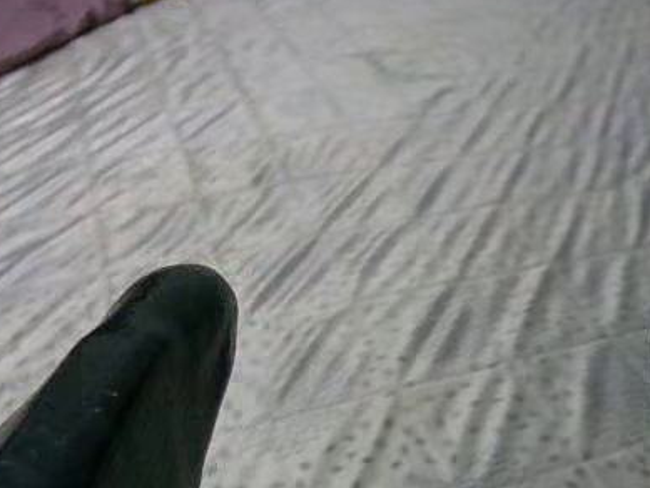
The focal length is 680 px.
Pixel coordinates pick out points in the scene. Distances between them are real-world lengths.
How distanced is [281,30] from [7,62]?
0.369 metres

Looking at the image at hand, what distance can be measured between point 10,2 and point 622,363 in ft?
3.299

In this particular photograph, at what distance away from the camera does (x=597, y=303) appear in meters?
0.586

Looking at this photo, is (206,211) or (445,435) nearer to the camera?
(445,435)

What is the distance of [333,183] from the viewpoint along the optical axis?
0.730 metres

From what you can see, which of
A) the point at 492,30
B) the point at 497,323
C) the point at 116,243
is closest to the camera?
the point at 497,323

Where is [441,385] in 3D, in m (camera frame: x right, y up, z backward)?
(0.091, -0.110, -0.517)

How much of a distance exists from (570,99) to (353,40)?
0.330 metres

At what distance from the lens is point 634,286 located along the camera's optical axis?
0.601 m

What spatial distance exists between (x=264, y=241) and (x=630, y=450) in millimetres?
371

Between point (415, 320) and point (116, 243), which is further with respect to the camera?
point (116, 243)

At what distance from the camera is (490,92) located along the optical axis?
0.890m

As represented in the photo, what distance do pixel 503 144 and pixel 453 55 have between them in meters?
0.241

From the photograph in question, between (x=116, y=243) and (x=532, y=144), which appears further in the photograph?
(x=532, y=144)

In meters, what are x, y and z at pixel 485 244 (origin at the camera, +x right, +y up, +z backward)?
(0.156, -0.001, -0.648)

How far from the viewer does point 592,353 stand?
0.539 m

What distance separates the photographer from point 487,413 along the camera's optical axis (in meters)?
0.495

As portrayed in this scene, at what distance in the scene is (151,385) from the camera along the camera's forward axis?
7.3cm

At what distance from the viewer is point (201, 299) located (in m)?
0.095

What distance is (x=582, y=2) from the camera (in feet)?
3.794

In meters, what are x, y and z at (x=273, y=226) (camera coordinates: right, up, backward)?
(-0.049, 0.017, -0.675)

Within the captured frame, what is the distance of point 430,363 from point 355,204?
221 mm

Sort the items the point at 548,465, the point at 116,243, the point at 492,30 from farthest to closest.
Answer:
the point at 492,30, the point at 116,243, the point at 548,465
